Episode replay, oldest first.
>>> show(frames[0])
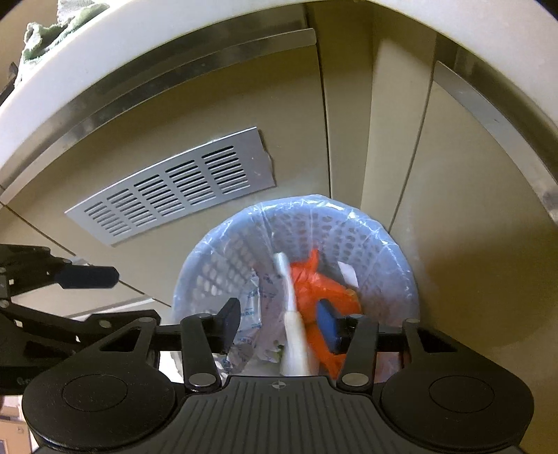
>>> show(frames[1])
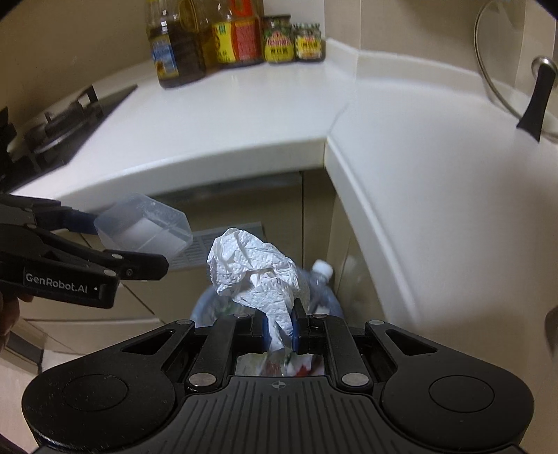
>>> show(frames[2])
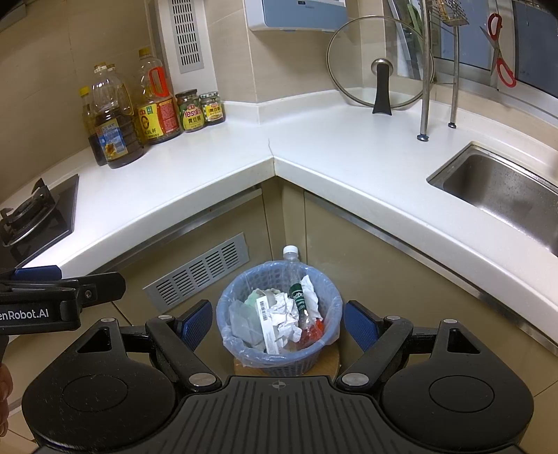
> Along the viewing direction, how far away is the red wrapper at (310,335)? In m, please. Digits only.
0.448
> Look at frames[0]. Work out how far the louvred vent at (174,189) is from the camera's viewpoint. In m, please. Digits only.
0.239
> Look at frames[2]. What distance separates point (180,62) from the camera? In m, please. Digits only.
0.609
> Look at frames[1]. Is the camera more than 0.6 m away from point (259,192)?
no
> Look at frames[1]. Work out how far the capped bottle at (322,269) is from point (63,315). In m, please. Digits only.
0.713
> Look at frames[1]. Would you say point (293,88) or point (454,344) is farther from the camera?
point (293,88)
